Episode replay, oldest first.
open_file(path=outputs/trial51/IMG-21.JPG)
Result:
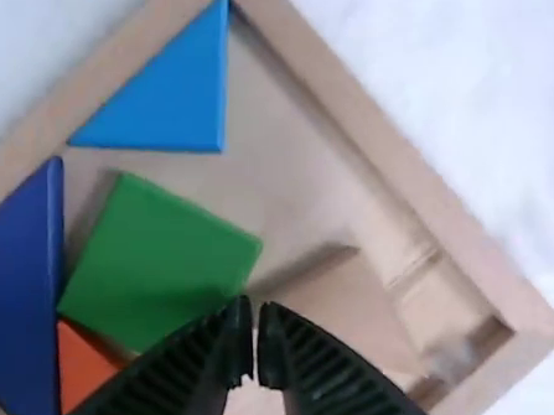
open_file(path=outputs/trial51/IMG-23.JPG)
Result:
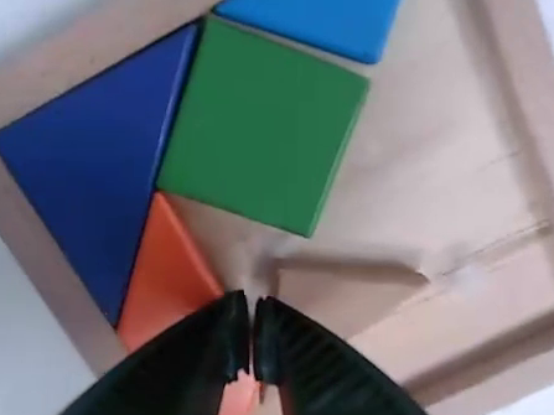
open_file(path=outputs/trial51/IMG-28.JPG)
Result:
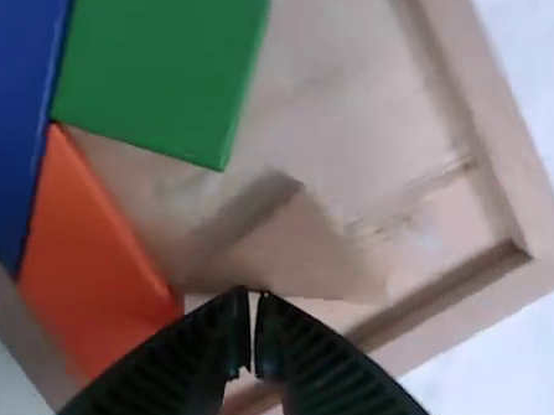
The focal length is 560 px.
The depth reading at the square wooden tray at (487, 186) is 12.9 cm.
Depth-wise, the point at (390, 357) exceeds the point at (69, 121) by 2.1 cm.
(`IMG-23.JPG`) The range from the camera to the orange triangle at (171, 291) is 12.3 cm.
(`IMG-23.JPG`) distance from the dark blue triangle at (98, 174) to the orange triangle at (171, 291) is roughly 3.0 cm
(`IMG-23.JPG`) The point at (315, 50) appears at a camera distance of 11.9 cm.
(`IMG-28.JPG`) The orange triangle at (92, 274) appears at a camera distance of 11.6 cm.
